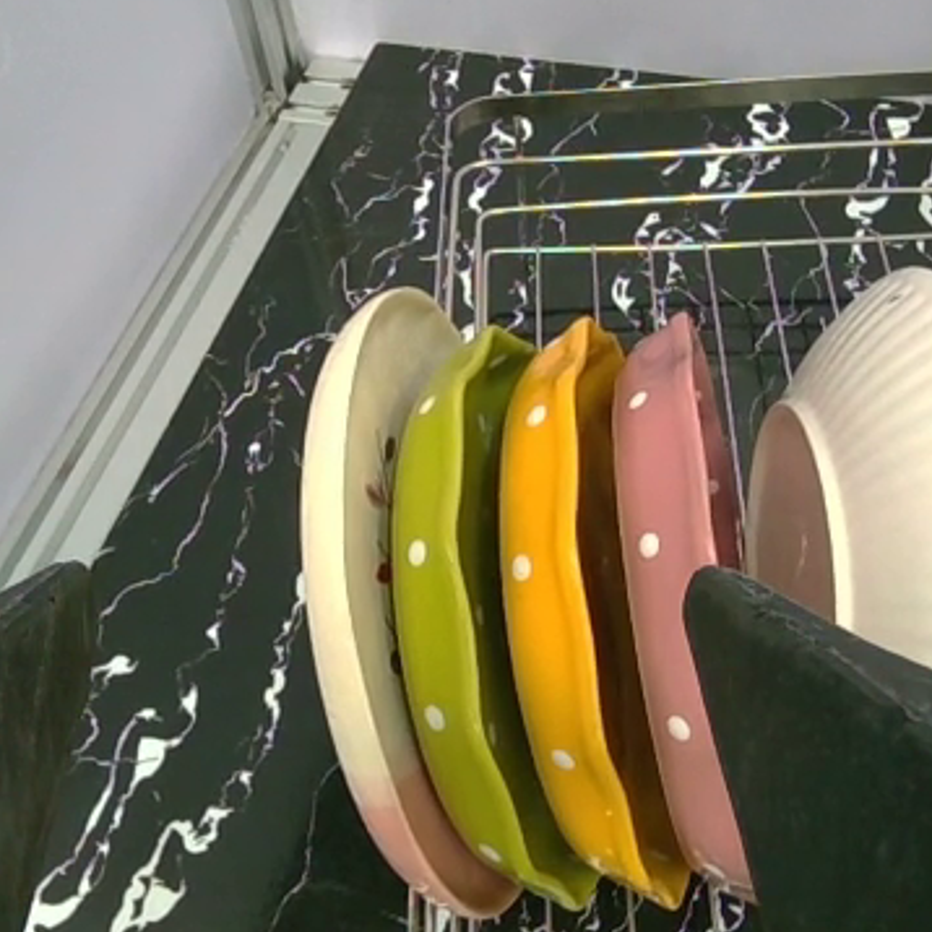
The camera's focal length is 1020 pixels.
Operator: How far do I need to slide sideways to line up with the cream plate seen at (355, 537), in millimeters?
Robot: 13 millimeters to the left.
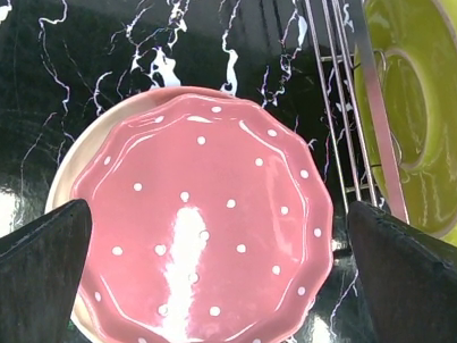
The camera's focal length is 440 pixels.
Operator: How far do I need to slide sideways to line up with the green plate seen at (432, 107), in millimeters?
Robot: 116 millimeters to the right.
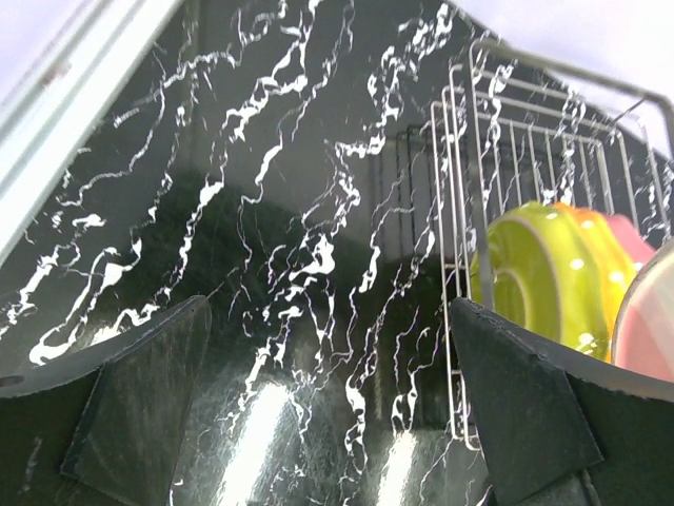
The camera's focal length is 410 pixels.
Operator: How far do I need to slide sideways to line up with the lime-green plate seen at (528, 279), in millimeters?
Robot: 149 millimeters to the right.
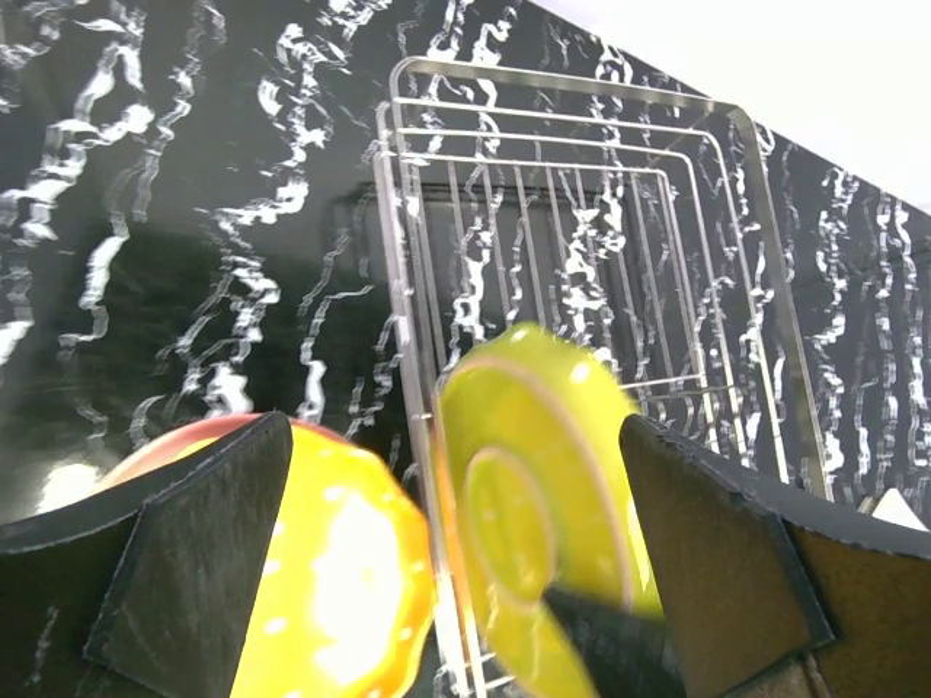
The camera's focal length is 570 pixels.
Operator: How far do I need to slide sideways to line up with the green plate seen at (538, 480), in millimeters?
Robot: 32 millimeters to the right.
